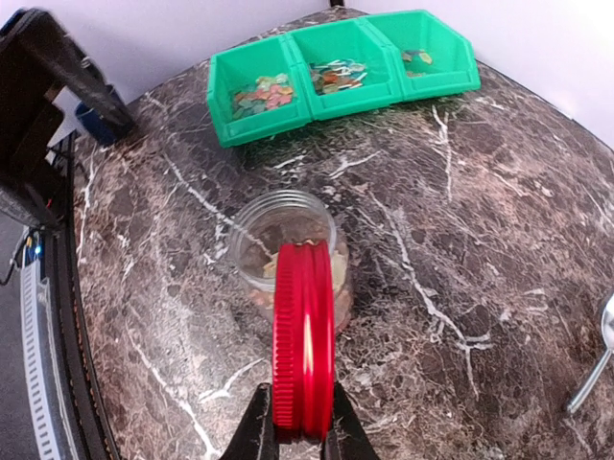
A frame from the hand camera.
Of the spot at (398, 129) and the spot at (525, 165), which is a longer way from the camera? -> spot at (398, 129)
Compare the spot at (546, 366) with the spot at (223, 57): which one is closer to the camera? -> spot at (546, 366)
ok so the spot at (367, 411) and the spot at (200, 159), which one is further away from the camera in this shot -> spot at (200, 159)
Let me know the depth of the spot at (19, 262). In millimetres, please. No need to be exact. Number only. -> 412
